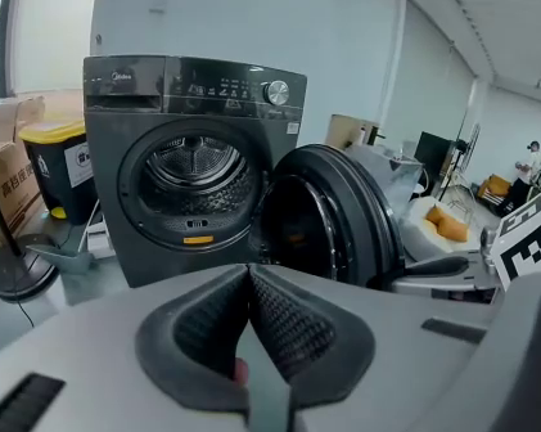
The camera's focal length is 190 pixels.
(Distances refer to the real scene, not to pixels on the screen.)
Operator: From the point at x=244, y=52, how far is the point at x=284, y=25? No need to be exact.
Robot: 0.36m
Operator: What distance separates the point at x=306, y=111 from the camera? No need to be exact.
Robot: 1.36m
Operator: Which one is closer to the lens, the washing machine seen at x=192, y=172 or the point at x=118, y=113, in this image?
Robot: the point at x=118, y=113
Operator: How far is the washing machine seen at x=192, y=172 away from the point at x=305, y=71? No need to be exact.
Robot: 1.20m
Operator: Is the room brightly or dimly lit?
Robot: Brightly lit
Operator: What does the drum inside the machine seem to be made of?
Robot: Shiny metal
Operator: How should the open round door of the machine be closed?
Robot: Push it gently until it latches
